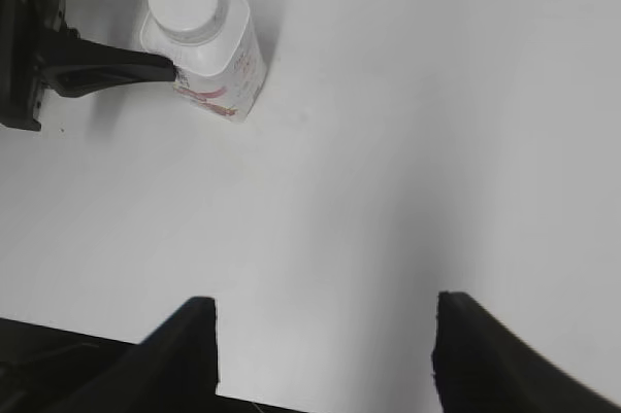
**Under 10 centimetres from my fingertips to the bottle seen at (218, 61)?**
no

